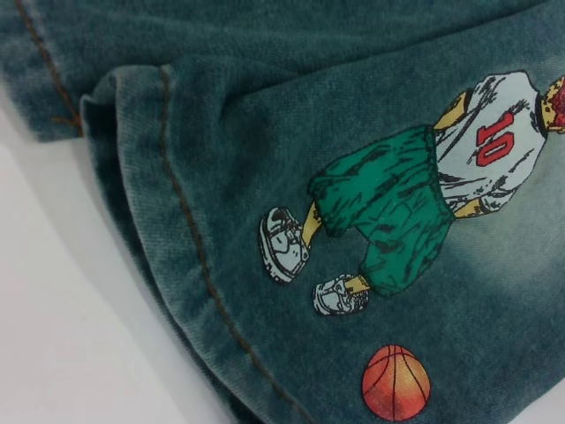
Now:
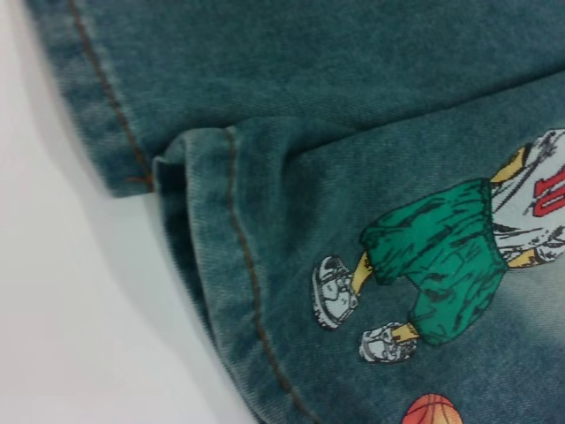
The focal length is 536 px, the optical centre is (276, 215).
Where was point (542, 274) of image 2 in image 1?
[487, 223]
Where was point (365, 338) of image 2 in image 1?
[318, 291]
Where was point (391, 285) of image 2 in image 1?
[341, 237]
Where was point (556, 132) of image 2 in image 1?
[496, 77]
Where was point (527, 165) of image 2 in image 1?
[469, 111]
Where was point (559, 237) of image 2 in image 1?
[502, 186]
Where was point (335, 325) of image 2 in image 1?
[289, 279]
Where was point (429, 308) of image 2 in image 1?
[379, 259]
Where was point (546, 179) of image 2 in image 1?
[487, 127]
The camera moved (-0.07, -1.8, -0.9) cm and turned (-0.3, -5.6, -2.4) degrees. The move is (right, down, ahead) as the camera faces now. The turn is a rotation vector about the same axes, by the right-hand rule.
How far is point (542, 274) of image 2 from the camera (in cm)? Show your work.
Same point in image 1: (487, 223)
Lens distortion: small
With the camera's turn undone = (487, 223) rotated by (0.3, 5.6, 2.4) degrees = (550, 231)
Shift in y = 231 - 274 = -43 px
Pixels from centre = 231 - 215 = 16 px
Depth = (focal length * move down - pixels from centre * move ahead) / shift = (536 * (-1.8) - 16 * (-0.9)) / (-43) = (-964.8 - (-14.4)) / (-43) = -950.4 / (-43) = 22.1 cm
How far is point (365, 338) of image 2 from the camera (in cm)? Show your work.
Same point in image 1: (318, 291)
Lens distortion: small
With the camera's turn undone = (318, 291) rotated by (0.3, 5.6, 2.4) degrees = (368, 292)
Shift in y = 292 - 338 = -46 px
Pixels from centre = 292 - 215 = 77 px
Depth = (focal length * move down - pixels from centre * move ahead) / shift = (536 * (-1.8) - 77 * (-0.9)) / (-46) = (-964.8 - (-69.3)) / (-46) = -895.5 / (-46) = 19.5 cm
